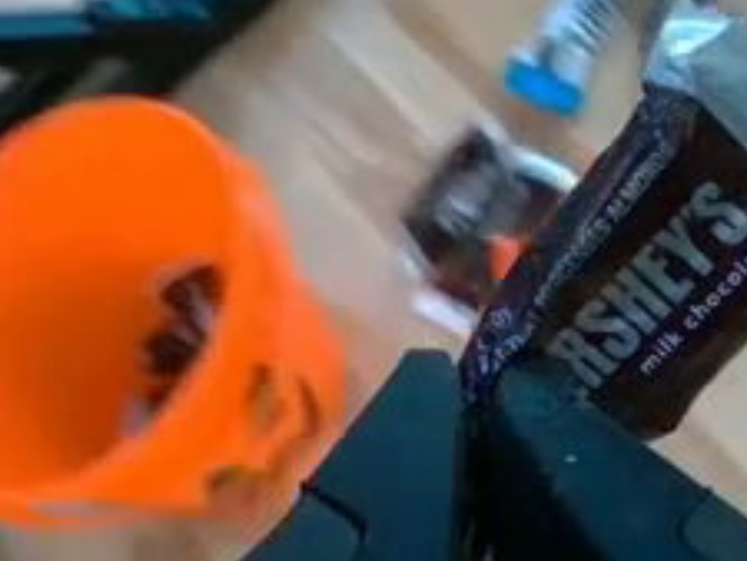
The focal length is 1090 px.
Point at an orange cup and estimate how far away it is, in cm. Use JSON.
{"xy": [107, 200], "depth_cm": 42.3}
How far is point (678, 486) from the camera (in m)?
0.076
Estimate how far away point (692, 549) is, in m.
0.067
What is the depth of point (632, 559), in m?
0.066
